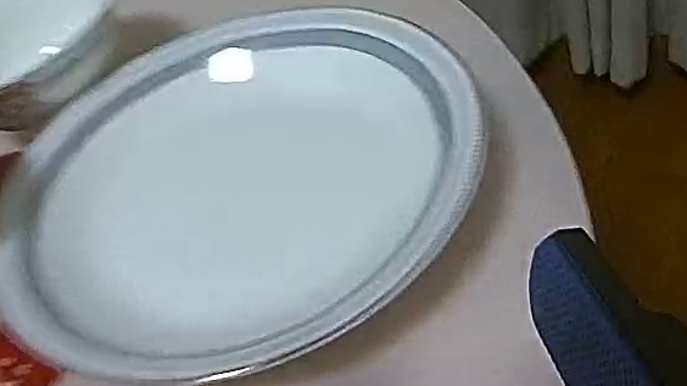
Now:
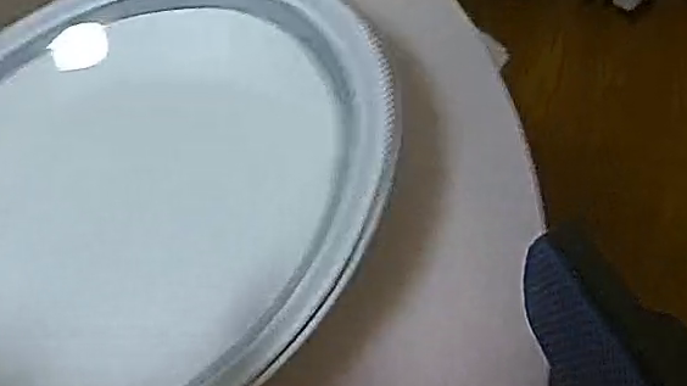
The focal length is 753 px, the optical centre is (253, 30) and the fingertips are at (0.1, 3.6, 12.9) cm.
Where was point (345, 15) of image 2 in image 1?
[443, 55]
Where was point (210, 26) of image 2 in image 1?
[325, 60]
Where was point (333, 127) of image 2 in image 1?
[433, 142]
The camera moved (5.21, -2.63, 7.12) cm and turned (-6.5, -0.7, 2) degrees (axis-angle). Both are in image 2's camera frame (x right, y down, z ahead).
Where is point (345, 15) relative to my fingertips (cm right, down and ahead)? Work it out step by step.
Match in image 1: (443, 55)
Lens distortion: small
Corrected for the turn = (443, 55) rotated by (6.5, 0.7, -2) degrees = (453, -37)
Shift in x = 453 - 345 = 108 px
Pixels from centre = 453 - 253 = 200 px
Depth = (focal length · move right - pixels from centre · move ahead) / shift = (753 · 5.21 - 200 · 7.12) / 108 = (3923.13 - 1424) / 108 = 2499.13 / 108 = 23.1 cm
Right of the camera = (x - centre x) · depth / focal length = (345 - 253) · 23.1 / 753 = 2.8 cm
Down from the camera = (y - centre y) · depth / focal length = (15 - 30) · 23.1 / 753 = -0.5 cm
From the fingertips = (right, down, depth) - fingertips = (2.8, -0.5, 23.1) - (0.1, 3.6, 12.9) = (2.7, -4.1, 10.2) cm
Between the fingers? no
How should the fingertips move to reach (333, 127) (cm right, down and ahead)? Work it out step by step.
Match in image 1: (433, 142)
Lens distortion: small
Corrected for the turn = (433, 142) rotated by (6.5, 0.7, -2) degrees = (443, 50)
Shift in x = 443 - 333 = 110 px
Pixels from centre = 443 - 253 = 190 px
Depth = (focal length · move right - pixels from centre · move ahead) / shift = (753 · 5.21 - 190 · 7.12) / 110 = (3923.13 - 1352.8) / 110 = 2570.33 / 110 = 23.4 cm
Right of the camera = (x - centre x) · depth / focal length = (333 - 253) · 23.4 / 753 = 2.5 cm
Down from the camera = (y - centre y) · depth / focal length = (127 - 30) · 23.4 / 753 = 3.0 cm
From the fingertips = (right, down, depth) - fingertips = (2.5, 3.0, 23.4) - (0.1, 3.6, 12.9) = (2.4, -0.6, 10.5) cm
Between the fingers? no
